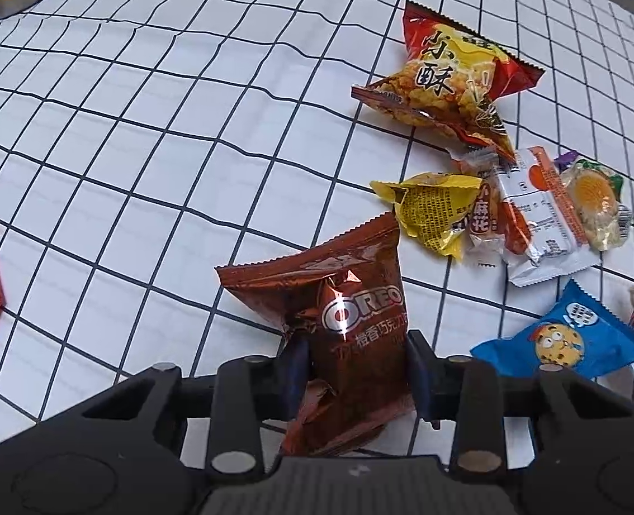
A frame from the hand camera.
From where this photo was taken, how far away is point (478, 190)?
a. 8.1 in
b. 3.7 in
a
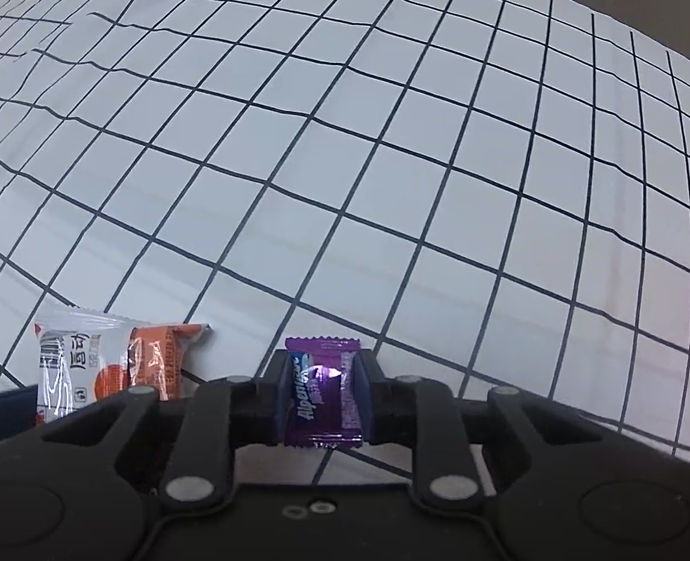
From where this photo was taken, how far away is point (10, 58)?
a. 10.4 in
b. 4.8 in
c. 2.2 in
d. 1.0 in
a
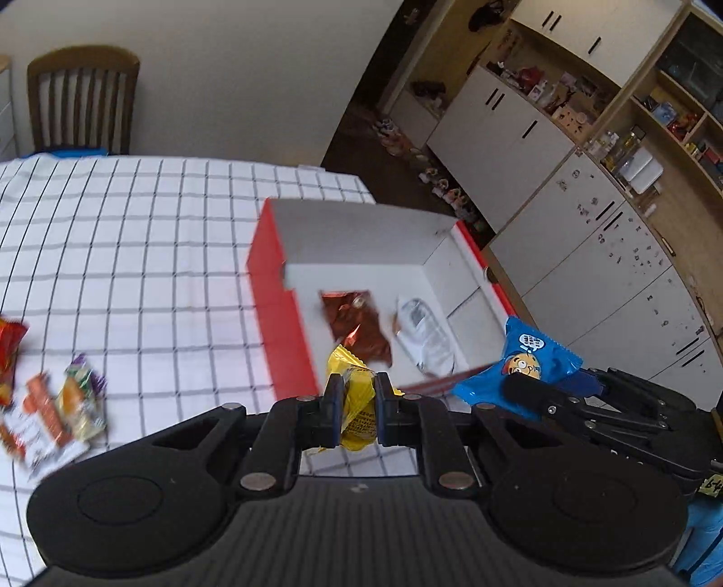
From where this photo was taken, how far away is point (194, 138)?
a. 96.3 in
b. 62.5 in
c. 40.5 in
c
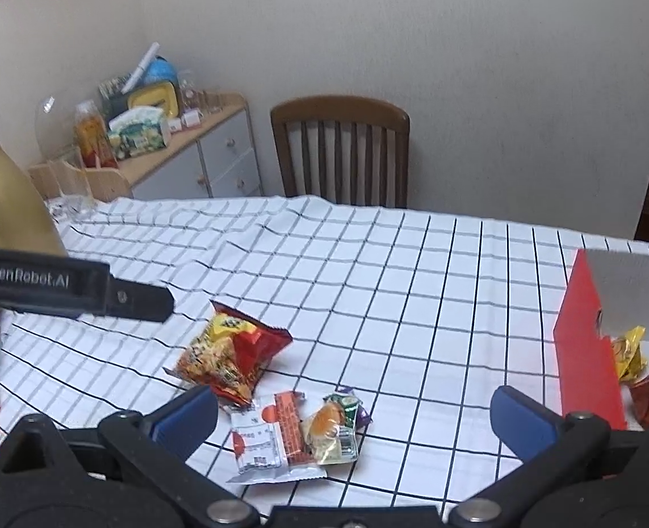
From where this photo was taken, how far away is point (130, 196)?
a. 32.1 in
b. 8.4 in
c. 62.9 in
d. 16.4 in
a
